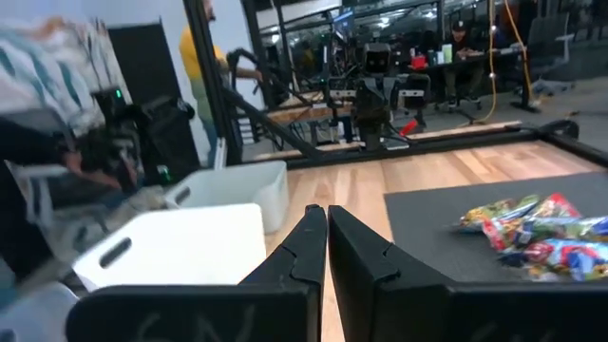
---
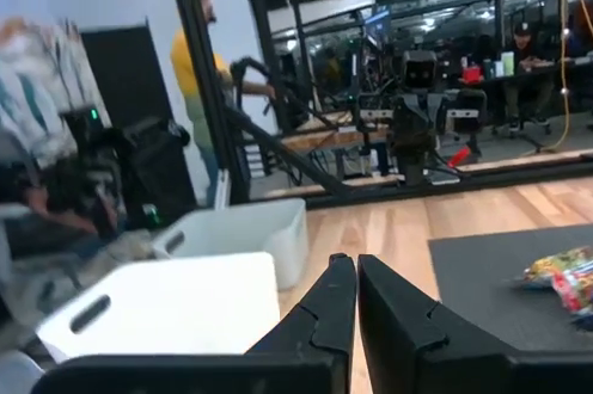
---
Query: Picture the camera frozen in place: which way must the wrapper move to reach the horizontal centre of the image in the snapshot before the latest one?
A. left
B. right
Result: A
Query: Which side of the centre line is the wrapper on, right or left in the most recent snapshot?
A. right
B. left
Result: A
